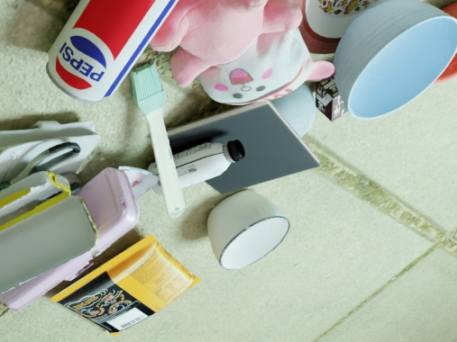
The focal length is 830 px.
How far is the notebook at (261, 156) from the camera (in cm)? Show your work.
Endpoints: (169, 132), (319, 165)
True span ≈ 18.6 cm
Span in the image = sqrt((319 - 169)^2 + (165 - 132)^2) = 154 px
Distance = focal length * true span / span in the image = 830 * 18.6 / 154 = 100.2 cm
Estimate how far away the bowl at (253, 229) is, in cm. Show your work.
Endpoints: (214, 255), (280, 211)
True span ≈ 11.2 cm
Span in the image = sqrt((280 - 214)^2 + (255 - 211)^2) = 79 px
Distance = focal length * true span / span in the image = 830 * 11.2 / 79 = 117.7 cm
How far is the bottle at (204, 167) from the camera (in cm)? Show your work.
Endpoints: (176, 171), (244, 149)
True span ≈ 8.3 cm
Span in the image = sqrt((244 - 176)^2 + (171 - 149)^2) = 71 px
Distance = focal length * true span / span in the image = 830 * 8.3 / 71 = 97.0 cm
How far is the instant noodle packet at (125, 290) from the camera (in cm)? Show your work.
Endpoints: (51, 299), (199, 278)
True span ≈ 21.1 cm
Span in the image = sqrt((199 - 51)^2 + (299 - 278)^2) = 149 px
Distance = focal length * true span / span in the image = 830 * 21.1 / 149 = 117.5 cm
